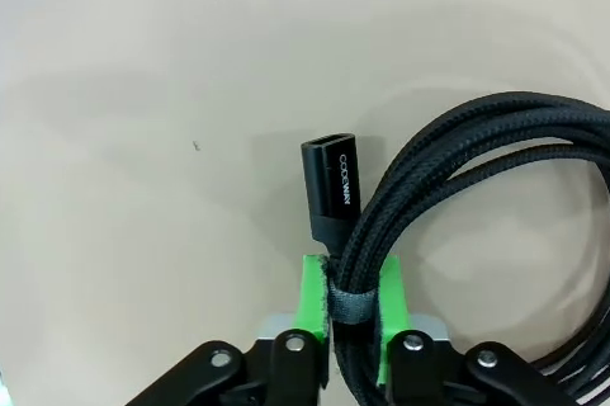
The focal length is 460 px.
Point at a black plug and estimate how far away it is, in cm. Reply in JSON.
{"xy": [331, 156], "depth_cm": 12.9}
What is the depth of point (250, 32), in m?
0.145
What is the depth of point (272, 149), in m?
0.157
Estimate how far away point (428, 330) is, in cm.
12.0
